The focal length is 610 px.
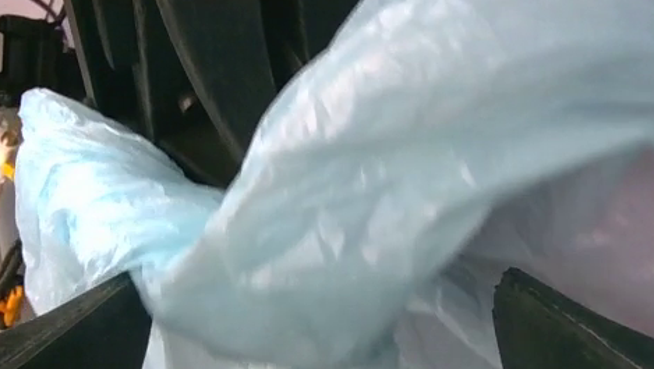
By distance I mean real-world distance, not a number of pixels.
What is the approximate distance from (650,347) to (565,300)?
0.99 inches

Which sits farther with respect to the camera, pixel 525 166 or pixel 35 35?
pixel 35 35

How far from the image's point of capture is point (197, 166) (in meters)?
0.165

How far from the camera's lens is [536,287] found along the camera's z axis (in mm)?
127

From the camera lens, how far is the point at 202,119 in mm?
169

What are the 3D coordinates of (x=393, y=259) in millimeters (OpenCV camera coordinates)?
(12, 14, 109)

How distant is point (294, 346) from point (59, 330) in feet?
0.152

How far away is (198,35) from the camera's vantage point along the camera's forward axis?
0.124 meters

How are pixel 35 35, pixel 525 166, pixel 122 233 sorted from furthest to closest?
pixel 35 35
pixel 122 233
pixel 525 166

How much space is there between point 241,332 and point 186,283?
0.051ft

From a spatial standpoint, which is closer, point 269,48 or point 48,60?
point 269,48

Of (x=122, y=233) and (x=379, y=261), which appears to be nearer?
(x=379, y=261)

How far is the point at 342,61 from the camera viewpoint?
0.100 m

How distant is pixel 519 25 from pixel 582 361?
54mm

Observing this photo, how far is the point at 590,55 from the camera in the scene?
0.097 metres

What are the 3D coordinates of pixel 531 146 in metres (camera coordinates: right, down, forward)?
(0.035, -0.006, 0.102)

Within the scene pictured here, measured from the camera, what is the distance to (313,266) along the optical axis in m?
0.111

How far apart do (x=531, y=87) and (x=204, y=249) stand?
0.064 m

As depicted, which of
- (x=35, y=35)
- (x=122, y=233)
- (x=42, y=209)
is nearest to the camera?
(x=122, y=233)

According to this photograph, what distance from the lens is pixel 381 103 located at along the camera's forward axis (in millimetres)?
97

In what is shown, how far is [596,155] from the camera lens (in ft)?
0.339

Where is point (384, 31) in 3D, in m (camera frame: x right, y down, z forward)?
(0.009, -0.025, 0.098)
